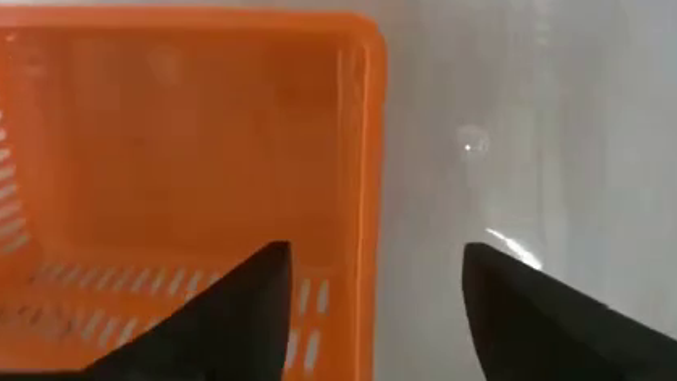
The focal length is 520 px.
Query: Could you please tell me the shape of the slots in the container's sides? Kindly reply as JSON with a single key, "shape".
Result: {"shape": "narrow elongated slots"}
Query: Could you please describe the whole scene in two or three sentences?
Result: An orange plastic basket with slotted sides fills the left part of the view, and it looks empty in the part that can be seen. To its right is a shiny, pale grey surface with a few bright reflections. Two dark gripper fingers reach in from the bottom, and the picture is slightly blurry.
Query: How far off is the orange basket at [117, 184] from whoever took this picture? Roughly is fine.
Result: 8in.
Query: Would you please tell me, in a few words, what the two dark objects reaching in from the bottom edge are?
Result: The gripper's fingers
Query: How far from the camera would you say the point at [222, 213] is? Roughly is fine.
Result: 8in.
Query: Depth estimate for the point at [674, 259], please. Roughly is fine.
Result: 8in.
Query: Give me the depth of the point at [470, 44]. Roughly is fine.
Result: 7in.
